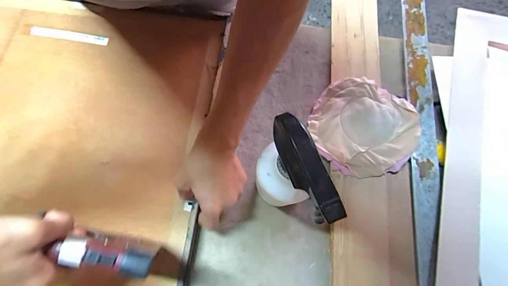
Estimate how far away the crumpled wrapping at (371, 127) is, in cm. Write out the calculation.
Edges: (307, 128), (421, 128)
Physical size ~ 17.2 cm
Size in pixels = 421 - 307 = 114 px
Focal length ~ 280 px
Distance = focal length * physical size / size in pixels = 280 * 17.2 / 114 = 42.2 cm
